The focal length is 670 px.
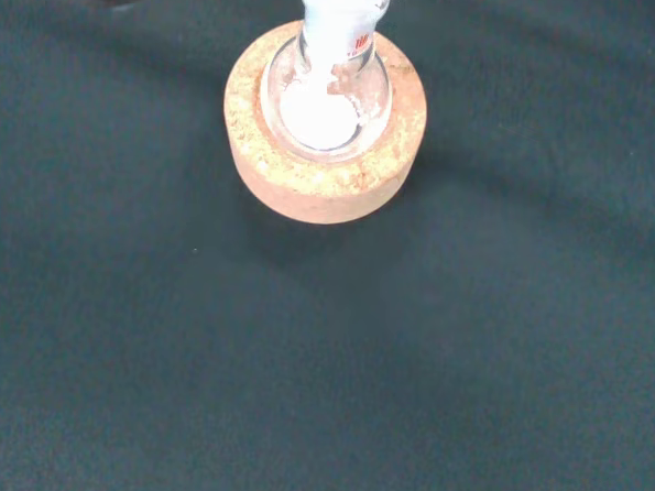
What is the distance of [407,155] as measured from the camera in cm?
25.6

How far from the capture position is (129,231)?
10.62 inches

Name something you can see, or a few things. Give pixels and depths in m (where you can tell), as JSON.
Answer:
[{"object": "flask", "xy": [320, 109], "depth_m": 0.244}, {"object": "cork ring", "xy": [325, 172]}]

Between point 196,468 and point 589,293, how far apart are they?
16.8 centimetres

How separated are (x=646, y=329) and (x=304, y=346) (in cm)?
13.7

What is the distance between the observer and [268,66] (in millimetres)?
254

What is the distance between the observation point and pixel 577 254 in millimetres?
279

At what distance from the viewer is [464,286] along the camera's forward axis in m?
0.27

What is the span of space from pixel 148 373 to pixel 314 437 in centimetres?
6.6

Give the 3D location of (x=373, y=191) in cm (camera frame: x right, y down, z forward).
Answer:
(1.7, -2.1, 25.4)

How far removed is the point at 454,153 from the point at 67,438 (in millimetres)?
190

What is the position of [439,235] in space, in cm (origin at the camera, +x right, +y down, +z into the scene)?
(4.6, -0.4, 27.8)

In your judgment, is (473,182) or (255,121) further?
(473,182)

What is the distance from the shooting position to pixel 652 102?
305 millimetres

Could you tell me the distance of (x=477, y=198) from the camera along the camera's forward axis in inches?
11.20

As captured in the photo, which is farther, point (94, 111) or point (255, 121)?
point (94, 111)

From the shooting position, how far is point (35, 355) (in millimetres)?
252

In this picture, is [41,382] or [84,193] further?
[84,193]
